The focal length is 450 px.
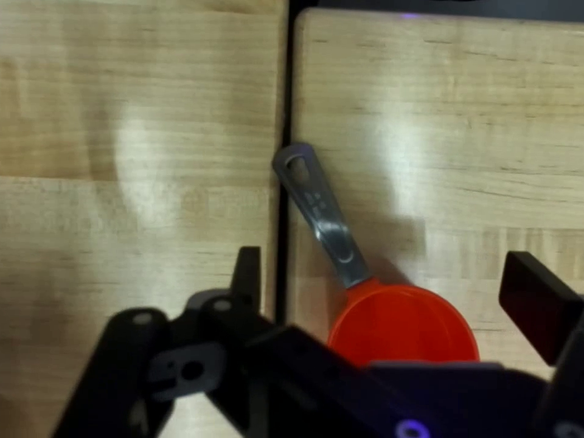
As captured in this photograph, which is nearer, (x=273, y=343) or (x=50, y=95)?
(x=273, y=343)

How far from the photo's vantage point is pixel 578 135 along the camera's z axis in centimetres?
21.5

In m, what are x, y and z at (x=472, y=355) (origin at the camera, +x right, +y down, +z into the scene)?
(0.073, 0.055, 0.179)

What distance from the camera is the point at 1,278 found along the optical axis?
0.209 m

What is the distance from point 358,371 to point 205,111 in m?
0.154

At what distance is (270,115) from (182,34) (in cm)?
5.3

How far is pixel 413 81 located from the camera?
0.686 feet

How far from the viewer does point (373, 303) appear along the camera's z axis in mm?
190

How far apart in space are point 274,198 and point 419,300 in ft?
0.266

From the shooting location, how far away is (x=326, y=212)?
0.671 feet

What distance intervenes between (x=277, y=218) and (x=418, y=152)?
2.95 inches

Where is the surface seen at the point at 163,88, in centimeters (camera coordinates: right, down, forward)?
(-5.8, -5.9, 20.5)

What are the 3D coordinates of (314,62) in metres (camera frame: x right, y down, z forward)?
(0.011, -0.072, 0.207)

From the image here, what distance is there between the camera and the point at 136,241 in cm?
21.1

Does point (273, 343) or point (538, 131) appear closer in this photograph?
point (273, 343)

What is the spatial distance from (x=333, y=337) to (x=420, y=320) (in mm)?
38

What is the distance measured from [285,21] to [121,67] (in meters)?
0.077

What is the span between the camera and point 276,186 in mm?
213

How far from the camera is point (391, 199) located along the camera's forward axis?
0.704 ft

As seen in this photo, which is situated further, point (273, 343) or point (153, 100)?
point (153, 100)

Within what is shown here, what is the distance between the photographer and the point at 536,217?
21.8 cm
